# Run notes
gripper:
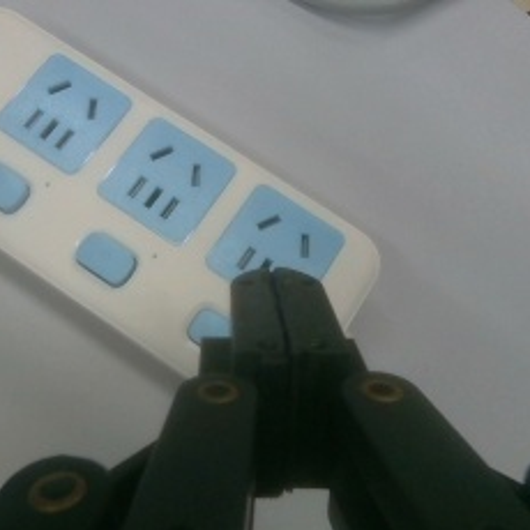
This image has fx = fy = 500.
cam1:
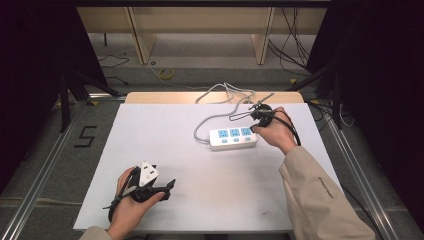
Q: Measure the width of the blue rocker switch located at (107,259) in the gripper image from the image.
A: 1.3 centimeters
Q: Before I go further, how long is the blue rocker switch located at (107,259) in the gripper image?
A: 1.8 centimeters
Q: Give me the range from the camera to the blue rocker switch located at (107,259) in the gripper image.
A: 15.5 centimeters
